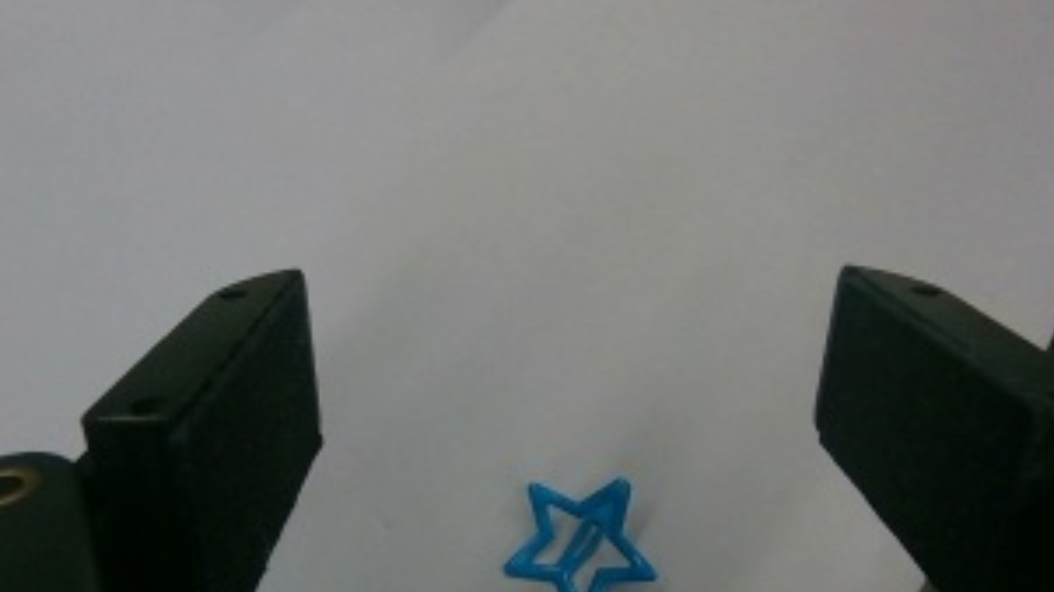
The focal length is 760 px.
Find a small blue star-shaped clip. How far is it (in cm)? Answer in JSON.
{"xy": [579, 551], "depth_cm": 16.3}
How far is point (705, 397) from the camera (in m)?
0.179
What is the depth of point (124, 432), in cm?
7.0
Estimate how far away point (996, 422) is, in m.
0.076
